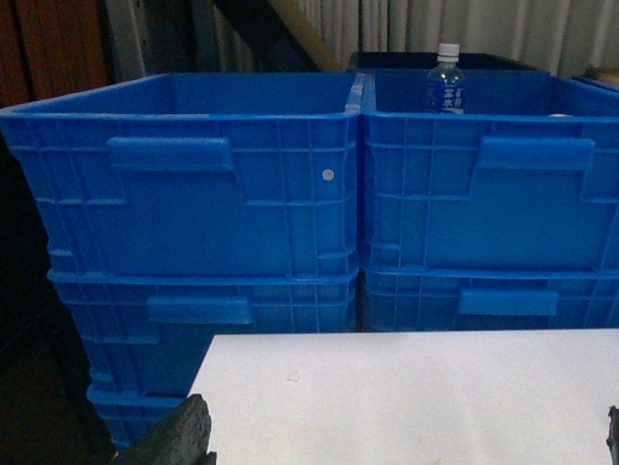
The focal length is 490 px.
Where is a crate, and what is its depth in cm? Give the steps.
Location: (209, 175)
Endpoints: (26, 175), (356, 175)
Size in the image = 356 - 26 = 330 px
Actual size ~ 29.8 cm
Depth = focal length * actual size / size in the image = 490 * 29.8 / 330 = 44.2 cm
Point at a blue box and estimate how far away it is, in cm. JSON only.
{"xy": [427, 300], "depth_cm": 53.1}
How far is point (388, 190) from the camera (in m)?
0.475
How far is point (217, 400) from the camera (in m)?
0.420
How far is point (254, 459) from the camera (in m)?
0.366
